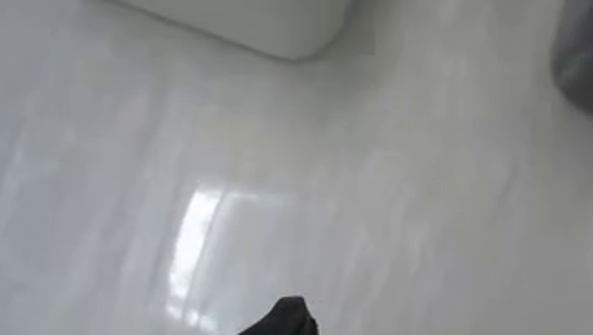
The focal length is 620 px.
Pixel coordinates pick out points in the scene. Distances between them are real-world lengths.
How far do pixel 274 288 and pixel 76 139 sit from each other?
102 millimetres

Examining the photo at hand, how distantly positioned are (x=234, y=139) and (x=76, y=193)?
67mm

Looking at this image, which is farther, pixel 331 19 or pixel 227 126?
pixel 227 126

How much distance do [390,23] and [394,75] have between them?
2.4cm

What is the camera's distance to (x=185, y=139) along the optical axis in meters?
0.275

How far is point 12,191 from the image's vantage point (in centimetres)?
27.5

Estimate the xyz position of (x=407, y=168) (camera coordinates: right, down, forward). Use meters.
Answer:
(0.049, 0.000, 0.266)

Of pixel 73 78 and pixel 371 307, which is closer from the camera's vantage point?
pixel 371 307

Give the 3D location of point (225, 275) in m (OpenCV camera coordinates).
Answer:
(-0.028, 0.045, 0.261)

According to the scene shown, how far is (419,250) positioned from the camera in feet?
0.845

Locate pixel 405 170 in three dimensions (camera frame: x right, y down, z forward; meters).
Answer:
(0.048, 0.001, 0.265)

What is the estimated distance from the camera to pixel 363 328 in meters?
0.252

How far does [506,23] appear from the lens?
27.7cm

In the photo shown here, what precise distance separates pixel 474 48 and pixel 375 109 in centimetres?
5.4

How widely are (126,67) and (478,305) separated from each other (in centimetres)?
18.0

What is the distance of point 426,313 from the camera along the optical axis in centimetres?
25.2

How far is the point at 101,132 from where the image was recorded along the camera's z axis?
0.278m

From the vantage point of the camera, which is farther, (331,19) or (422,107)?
(422,107)

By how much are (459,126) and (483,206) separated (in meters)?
0.037

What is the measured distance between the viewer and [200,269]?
26.3cm

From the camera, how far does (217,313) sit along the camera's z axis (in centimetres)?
25.8
